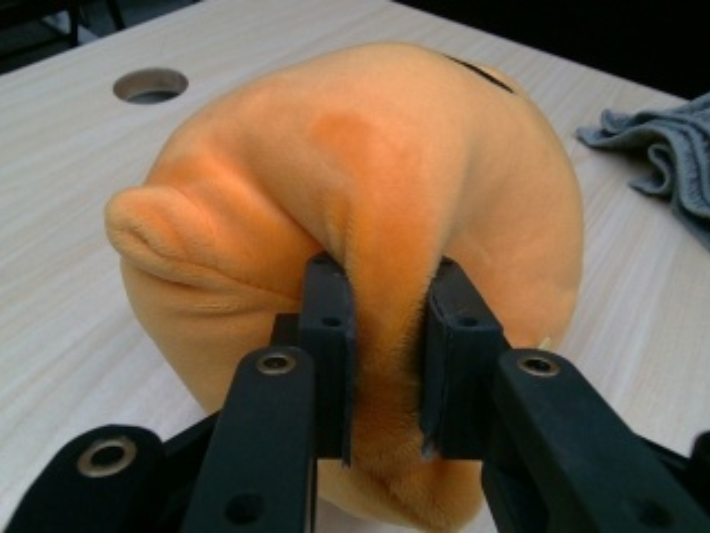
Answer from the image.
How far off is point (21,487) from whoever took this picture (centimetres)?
That's 15.3 cm.

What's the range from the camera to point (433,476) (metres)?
That's 0.097 m.

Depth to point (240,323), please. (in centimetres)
It's 10.9 cm away.

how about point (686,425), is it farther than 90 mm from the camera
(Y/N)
Y

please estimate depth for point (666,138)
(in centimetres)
Approximately 27.1 cm.

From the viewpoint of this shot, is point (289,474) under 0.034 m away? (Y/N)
N

